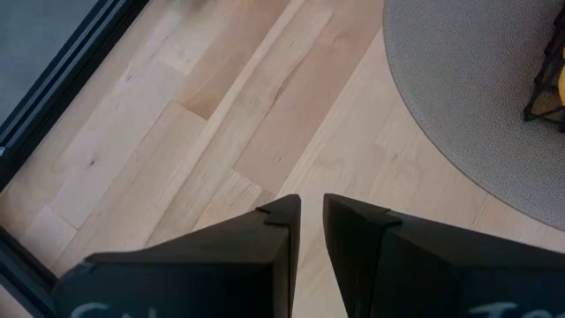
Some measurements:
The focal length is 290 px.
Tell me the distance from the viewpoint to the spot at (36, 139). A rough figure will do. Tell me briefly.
Somewhere near 29 cm.
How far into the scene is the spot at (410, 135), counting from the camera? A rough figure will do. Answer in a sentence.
That's 24 cm.
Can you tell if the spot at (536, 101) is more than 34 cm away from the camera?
No
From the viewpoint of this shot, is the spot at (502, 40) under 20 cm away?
No
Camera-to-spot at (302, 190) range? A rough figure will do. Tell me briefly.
Approximately 24 cm.
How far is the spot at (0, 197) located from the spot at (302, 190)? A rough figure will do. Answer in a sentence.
That's roughly 29 cm.
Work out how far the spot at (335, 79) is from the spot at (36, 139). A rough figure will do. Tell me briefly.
Estimated: 30 cm.
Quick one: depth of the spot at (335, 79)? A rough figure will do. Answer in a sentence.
It's roughly 26 cm from the lens.
